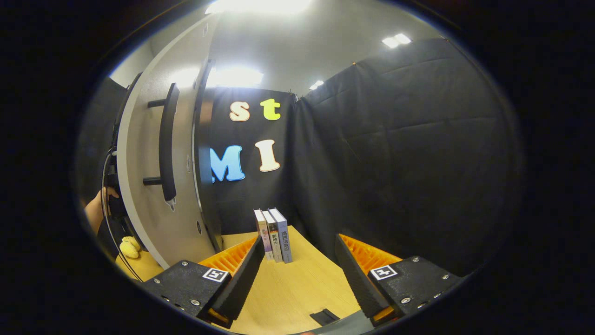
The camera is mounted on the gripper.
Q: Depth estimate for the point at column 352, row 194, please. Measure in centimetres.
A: 79.5 centimetres or so.
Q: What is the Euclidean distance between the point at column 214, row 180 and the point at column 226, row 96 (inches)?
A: It's about 32.0 inches.
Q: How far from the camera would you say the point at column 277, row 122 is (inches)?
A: 47.2 inches from the camera.
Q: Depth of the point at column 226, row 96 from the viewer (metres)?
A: The depth is 1.028 metres.
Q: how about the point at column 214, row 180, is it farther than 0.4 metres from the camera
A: Yes.
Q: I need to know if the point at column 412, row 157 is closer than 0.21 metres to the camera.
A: No.
